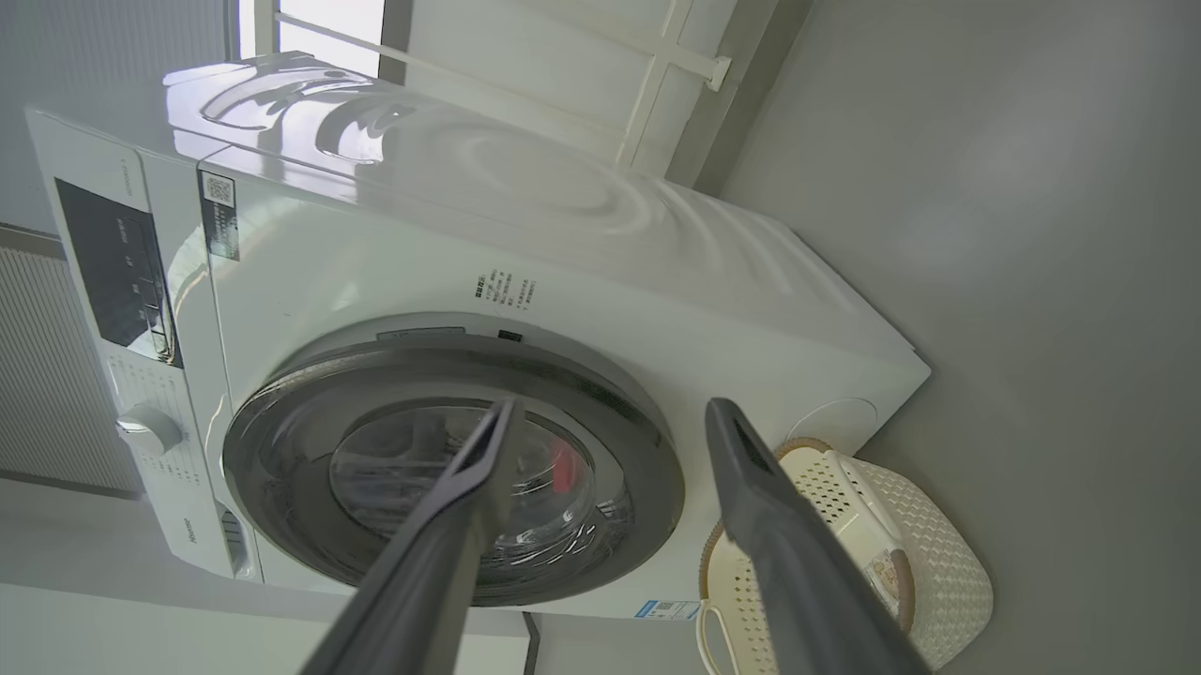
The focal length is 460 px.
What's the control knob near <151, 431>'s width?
Probably around 57 millimeters.
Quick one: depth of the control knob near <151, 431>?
Somewhere near 435 millimeters.
